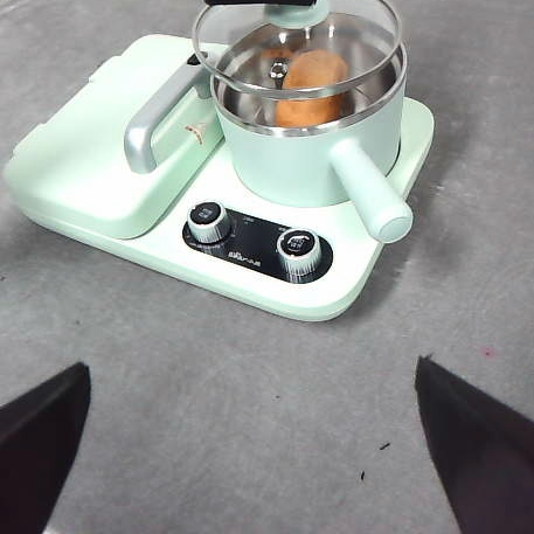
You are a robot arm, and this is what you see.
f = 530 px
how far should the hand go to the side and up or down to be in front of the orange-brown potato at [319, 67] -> right 0.052 m and up 0.057 m
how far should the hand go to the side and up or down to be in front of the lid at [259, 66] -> right 0.006 m and up 0.058 m
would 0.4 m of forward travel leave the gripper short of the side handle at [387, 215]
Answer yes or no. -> no
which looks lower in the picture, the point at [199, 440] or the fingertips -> the point at [199, 440]
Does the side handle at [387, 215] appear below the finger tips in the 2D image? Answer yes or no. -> no
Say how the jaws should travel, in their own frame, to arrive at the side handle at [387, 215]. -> right 0.088 m, down 0.030 m and forward 0.226 m
